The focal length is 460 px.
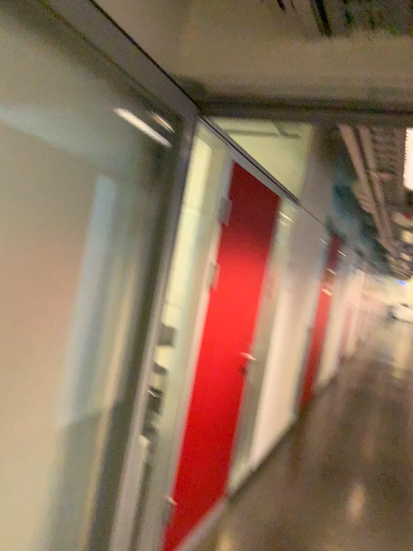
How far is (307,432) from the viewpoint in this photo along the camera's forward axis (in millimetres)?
4551

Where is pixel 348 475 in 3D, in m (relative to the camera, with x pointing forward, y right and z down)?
(3.75, 1.17, 1.69)

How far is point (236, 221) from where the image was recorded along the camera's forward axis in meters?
2.54

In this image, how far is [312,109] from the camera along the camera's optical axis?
139cm

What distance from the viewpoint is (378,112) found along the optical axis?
1.35 meters

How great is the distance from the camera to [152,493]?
2.21 m

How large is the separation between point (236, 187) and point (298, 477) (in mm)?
2384

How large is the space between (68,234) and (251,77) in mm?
719

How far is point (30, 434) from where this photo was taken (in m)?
1.23

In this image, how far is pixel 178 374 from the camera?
217 centimetres

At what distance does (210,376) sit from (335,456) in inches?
83.7

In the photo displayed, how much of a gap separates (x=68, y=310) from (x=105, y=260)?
9.2 inches

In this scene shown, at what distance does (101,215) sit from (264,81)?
627 mm

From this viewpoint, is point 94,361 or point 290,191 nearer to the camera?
point 94,361

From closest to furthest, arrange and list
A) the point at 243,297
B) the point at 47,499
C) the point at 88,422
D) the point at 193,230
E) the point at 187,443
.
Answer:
the point at 47,499, the point at 88,422, the point at 193,230, the point at 187,443, the point at 243,297

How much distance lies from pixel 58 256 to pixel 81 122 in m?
0.35

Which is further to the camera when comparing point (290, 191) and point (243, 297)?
point (290, 191)

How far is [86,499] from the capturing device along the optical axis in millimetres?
1562

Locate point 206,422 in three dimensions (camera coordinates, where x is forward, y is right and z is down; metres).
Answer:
(2.70, 0.00, 0.90)

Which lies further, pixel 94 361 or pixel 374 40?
pixel 94 361

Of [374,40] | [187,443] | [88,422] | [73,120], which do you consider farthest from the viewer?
[187,443]

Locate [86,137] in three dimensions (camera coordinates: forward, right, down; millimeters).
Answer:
(1211, -317, -348)

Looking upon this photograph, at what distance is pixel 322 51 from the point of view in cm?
131
